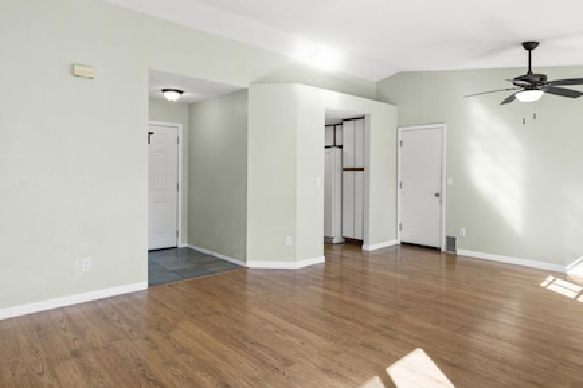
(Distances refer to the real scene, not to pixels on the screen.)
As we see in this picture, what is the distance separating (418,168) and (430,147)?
44 cm

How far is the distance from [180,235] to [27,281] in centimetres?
296

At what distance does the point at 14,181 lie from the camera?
3494 millimetres

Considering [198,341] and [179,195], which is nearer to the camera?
[198,341]

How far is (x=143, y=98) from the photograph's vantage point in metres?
4.17

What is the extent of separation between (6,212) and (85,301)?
1117mm

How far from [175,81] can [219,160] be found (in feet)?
4.48

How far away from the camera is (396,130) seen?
6.72 metres

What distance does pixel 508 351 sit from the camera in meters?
2.80

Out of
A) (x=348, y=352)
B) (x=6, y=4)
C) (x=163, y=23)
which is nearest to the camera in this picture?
(x=348, y=352)

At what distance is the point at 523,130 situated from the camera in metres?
5.23

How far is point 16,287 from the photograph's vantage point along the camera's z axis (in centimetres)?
355

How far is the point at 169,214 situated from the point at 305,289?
3.15 m

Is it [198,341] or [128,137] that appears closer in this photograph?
[198,341]

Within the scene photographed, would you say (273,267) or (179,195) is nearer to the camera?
(273,267)

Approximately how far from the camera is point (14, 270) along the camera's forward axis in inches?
139

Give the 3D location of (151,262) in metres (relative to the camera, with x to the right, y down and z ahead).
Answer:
(-2.02, 0.99, 5.52)

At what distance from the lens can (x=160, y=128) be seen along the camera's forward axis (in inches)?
245

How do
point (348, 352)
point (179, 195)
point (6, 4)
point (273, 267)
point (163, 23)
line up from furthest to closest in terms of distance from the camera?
point (179, 195), point (273, 267), point (163, 23), point (6, 4), point (348, 352)

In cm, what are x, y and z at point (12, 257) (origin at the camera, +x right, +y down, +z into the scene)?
(-251, 56, 352)

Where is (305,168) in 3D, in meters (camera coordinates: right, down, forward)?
(0.21, -0.37, 5.20)

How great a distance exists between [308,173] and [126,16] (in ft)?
9.38

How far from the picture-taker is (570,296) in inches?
159
